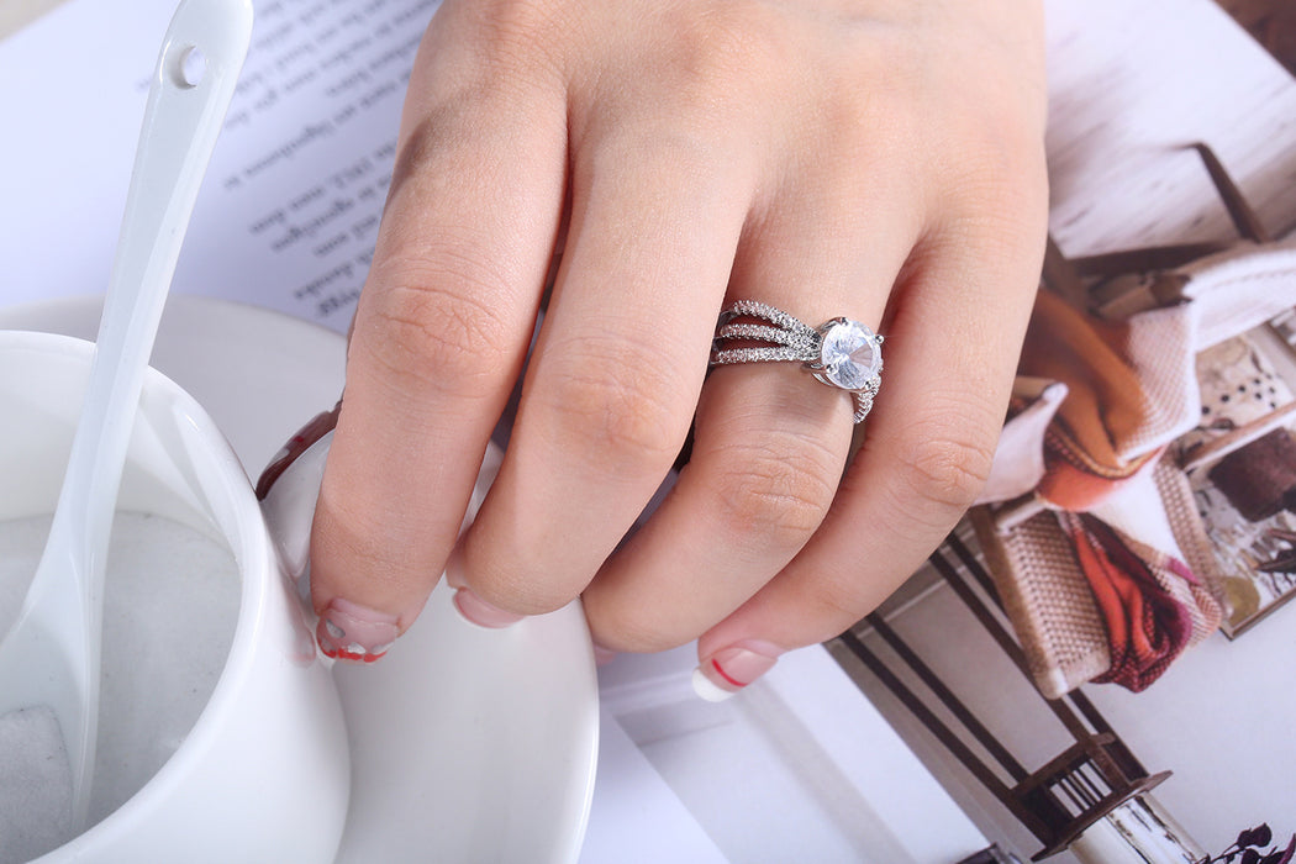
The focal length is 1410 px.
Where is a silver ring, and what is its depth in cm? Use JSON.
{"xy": [804, 346], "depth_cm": 16.4}
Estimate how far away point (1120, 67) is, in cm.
23.4
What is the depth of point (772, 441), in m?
0.166
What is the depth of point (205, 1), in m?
0.139
